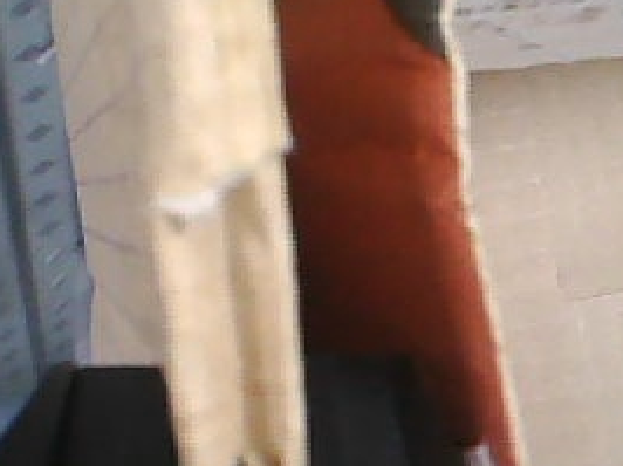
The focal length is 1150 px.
(1) depth of point column 134, row 12
(Unit: m) Digits only.
Solution: 0.08
(2) What's the distance from my viewpoint to point column 293, row 324? (Unit: m) Digits only.
Solution: 0.09
(3) Can you tell how far point column 160, row 15 is from the camera? (Unit: m) Digits only.
Solution: 0.08
(4) Given 0.04 m, is point column 347, row 389 nearer the camera than that?
Solution: No
(5) Straight-line distance, point column 347, row 389 to point column 160, row 15? (Unit: m) Digits only.
Solution: 0.04
(6) how far is point column 268, row 228 from point column 134, row 12 in real life
(Unit: m) Digits only.
Solution: 0.02
(7) Point column 329, row 420: more than 0.05 m from the lens or not?
Solution: Yes
(8) How much distance separates the camera from point column 209, row 197? (Unit: m) Digits only.
Solution: 0.08
